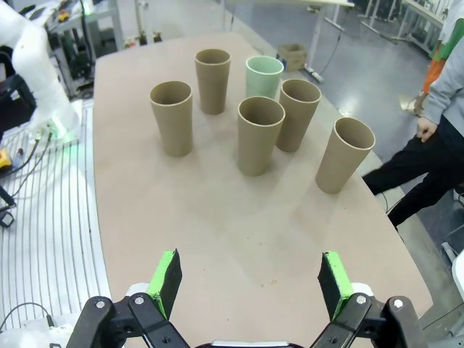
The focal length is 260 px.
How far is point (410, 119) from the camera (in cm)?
224.2
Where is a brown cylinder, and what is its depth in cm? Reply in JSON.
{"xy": [303, 94], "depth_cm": 54.6}
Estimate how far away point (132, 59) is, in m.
0.867
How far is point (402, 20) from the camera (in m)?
3.535
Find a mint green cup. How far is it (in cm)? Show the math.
Location: (262, 83)
Opposite edges: (246, 75), (280, 77)
Apparent size = √((280 − 246)² + (77 − 75)²) = 34 px
True size ≈ 7.6 cm
Distance = focal length × true size ÷ apparent size = 260 × 7.6 ÷ 34 = 58.1 cm
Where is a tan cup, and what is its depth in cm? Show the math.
Location: (171, 97)
Opposite edges: (155, 119), (191, 118)
Apparent size = √((191 − 155)² + (119 − 118)²) = 36 px
True size ≈ 7.3 cm
Distance = focal length × true size ÷ apparent size = 260 × 7.3 ÷ 36 = 52.7 cm
